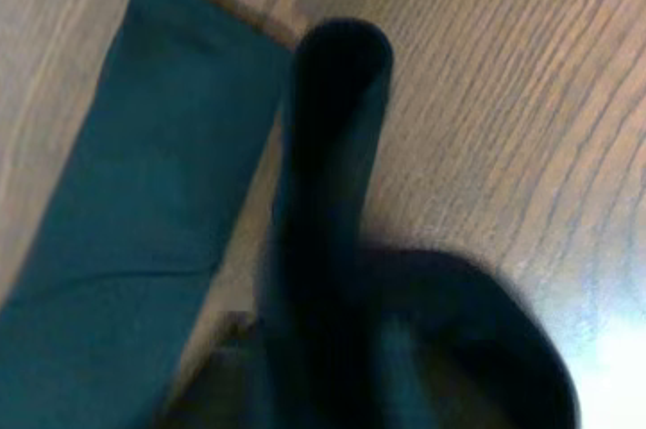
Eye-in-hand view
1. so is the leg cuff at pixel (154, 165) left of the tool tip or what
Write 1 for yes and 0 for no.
1
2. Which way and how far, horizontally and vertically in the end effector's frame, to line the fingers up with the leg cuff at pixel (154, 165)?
left 8.1 cm, down 5.6 cm
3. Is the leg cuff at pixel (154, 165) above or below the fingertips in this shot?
above
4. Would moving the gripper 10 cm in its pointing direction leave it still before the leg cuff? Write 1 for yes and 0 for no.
1
